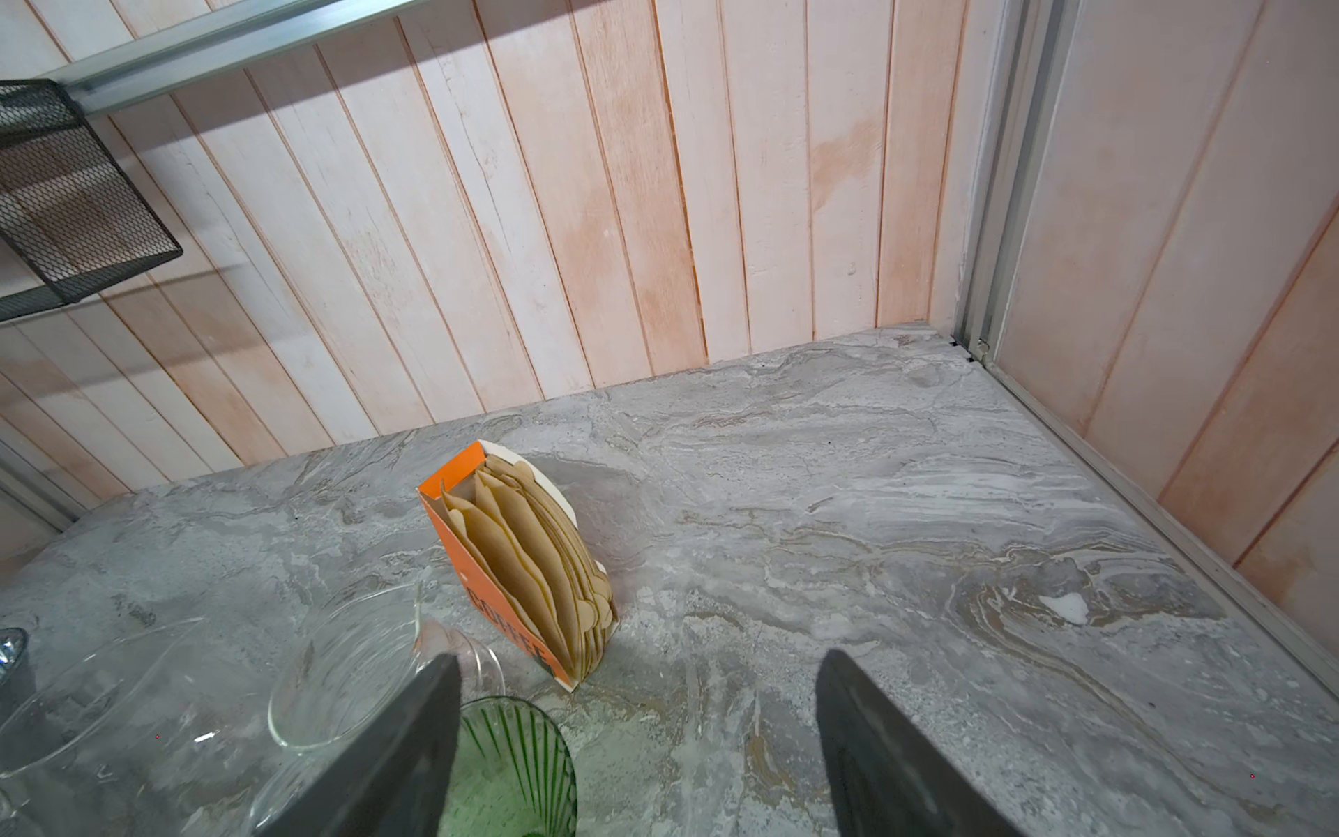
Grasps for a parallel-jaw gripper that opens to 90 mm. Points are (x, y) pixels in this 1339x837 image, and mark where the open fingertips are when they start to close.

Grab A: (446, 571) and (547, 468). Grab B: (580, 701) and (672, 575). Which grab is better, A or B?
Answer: A

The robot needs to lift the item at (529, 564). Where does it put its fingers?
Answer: [[452, 577], [554, 473]]

